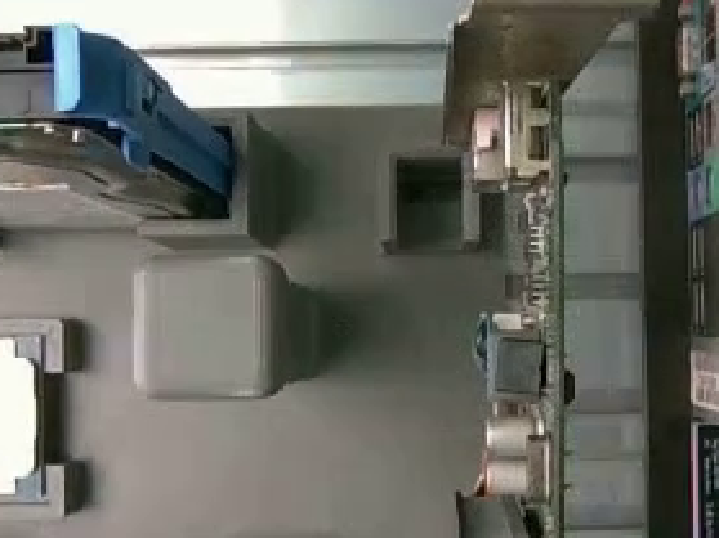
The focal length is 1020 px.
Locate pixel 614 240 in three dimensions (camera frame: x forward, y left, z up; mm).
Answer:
(341, -87, 10)

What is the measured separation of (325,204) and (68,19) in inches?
4.41

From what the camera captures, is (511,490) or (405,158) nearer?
(511,490)

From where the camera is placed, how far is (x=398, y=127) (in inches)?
13.68

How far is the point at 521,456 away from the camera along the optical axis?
0.157m

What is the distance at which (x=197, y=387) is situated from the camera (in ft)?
0.669

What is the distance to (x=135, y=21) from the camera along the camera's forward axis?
1.195ft

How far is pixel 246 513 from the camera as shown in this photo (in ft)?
1.118

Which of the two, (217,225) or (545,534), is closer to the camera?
(545,534)

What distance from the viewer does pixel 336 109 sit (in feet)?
1.148

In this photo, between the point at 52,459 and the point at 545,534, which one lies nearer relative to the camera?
the point at 545,534

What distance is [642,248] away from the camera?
325 mm

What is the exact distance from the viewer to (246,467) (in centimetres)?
34.2

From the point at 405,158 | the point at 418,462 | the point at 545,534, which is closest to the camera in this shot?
the point at 545,534

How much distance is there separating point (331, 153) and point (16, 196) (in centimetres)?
11.6

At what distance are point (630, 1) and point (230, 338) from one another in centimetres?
11.0

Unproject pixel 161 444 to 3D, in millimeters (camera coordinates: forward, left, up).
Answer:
(345, 66, -59)

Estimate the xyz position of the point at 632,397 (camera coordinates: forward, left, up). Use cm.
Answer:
(33.7, -9.3, -4.4)

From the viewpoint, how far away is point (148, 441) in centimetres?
34.5

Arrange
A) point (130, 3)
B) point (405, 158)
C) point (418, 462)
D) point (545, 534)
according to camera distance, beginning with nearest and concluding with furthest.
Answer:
point (545, 534) < point (405, 158) < point (418, 462) < point (130, 3)

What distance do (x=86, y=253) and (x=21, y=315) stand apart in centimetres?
3.0

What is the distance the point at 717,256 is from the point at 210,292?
0.524 feet

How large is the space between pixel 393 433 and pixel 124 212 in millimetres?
114
